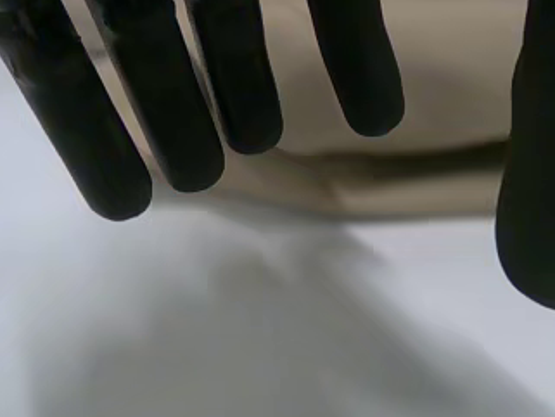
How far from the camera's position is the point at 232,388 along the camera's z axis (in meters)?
0.162

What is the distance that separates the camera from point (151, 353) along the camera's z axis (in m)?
0.180

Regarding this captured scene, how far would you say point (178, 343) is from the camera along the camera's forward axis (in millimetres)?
181

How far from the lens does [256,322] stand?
17.9cm

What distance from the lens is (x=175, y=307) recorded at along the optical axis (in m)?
0.195

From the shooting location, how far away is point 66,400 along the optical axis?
0.172 m

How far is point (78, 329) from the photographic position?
197 millimetres

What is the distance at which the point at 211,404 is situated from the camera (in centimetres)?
16.0

